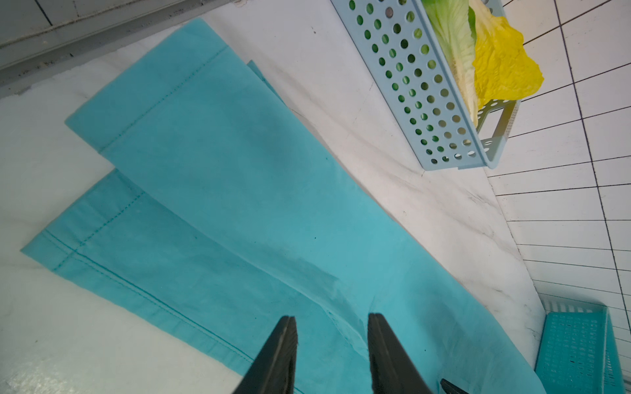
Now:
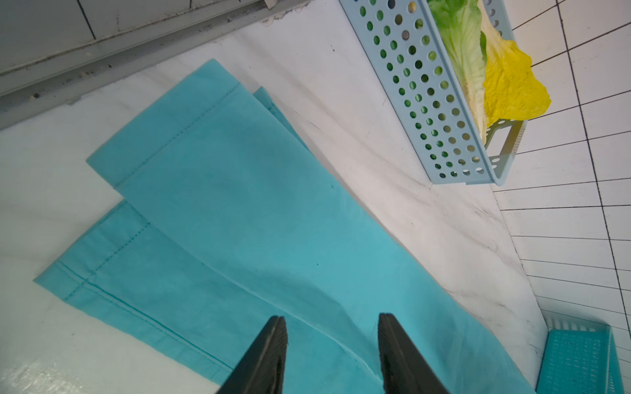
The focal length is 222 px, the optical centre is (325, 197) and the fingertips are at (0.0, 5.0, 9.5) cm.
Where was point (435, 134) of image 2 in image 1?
[424, 117]
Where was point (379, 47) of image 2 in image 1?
[362, 27]
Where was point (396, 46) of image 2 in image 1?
[380, 25]
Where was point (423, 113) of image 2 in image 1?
[411, 96]
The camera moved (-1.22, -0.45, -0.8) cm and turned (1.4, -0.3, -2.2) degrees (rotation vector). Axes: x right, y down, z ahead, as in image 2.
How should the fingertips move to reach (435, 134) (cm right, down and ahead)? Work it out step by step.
Same point in image 1: (424, 117)
Lens distortion: small
Corrected for the turn = (424, 117) rotated by (-1.4, 0.3, 2.2) degrees = (427, 127)
Shift in x = 427 - 435 = -8 px, too small to triangulate
Depth: about 27.4 cm
Right of the camera: about 13.5 cm
Down from the camera: about -7.4 cm
From the fingertips = (right, down, depth) - fingertips = (13.5, -7.4, 27.4) - (0.0, 5.0, 9.5) = (13.5, -12.4, 17.9) cm
Between the fingers? no
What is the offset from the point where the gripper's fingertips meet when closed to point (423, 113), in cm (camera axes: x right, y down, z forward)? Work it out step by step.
Same point in image 1: (411, 96)
Lens distortion: small
Corrected for the turn = (411, 96) rotated by (-1.4, 0.3, 2.2) degrees = (415, 106)
Shift in x = 415 - 423 = -8 px, too small to triangulate
Depth: about 26.4 cm
Right of the camera: about 11.6 cm
Down from the camera: about -9.5 cm
From the fingertips = (right, down, depth) - fingertips = (11.6, -9.5, 26.4) - (0.0, 5.0, 9.5) = (11.6, -14.5, 16.9) cm
Between the fingers? no
